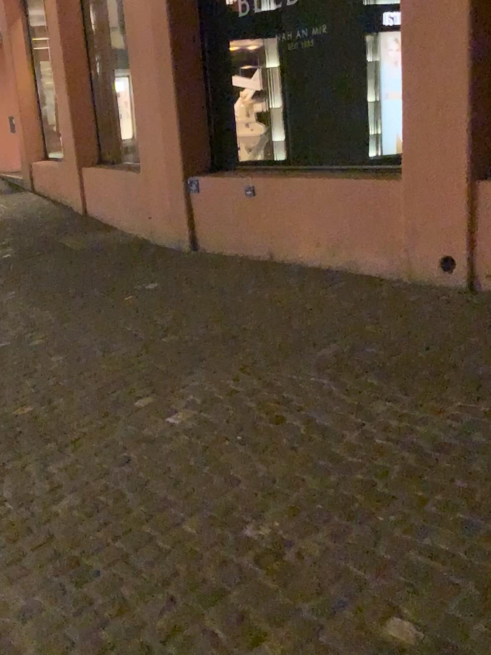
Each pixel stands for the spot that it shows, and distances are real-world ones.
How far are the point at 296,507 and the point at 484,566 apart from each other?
0.63 metres

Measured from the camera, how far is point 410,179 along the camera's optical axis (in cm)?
491

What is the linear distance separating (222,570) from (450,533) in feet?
2.19

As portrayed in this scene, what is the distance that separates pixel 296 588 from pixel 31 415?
6.14 feet

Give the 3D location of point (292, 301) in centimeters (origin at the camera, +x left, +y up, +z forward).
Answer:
(-29, 16, 480)

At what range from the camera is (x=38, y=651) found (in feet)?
6.63

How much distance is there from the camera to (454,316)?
417 centimetres

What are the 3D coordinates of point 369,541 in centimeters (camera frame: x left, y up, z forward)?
(-36, -62, 230)

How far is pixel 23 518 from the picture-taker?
2.69 metres

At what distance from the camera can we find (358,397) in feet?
10.8

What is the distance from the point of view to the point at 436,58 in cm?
459

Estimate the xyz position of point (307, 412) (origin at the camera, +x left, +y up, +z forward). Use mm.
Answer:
(-253, -345, 3220)

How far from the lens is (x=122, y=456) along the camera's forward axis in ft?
10.0

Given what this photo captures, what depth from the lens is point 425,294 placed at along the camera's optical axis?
462 centimetres

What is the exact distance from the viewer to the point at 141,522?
2.56m
